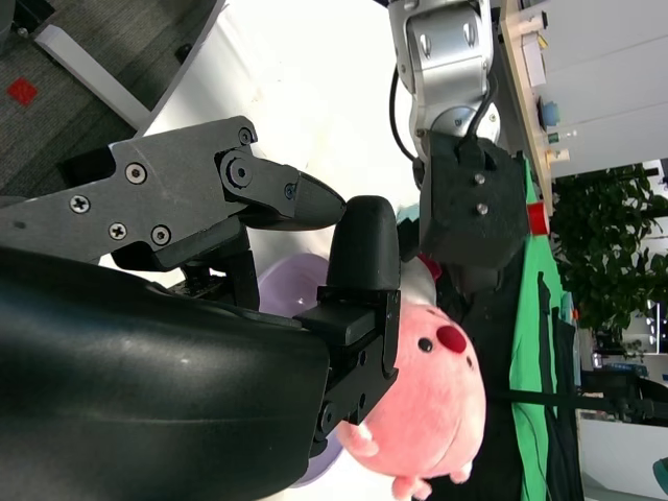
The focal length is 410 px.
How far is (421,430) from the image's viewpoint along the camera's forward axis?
27.4cm

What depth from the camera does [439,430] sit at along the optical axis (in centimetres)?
27.3

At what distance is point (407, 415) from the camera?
275 millimetres
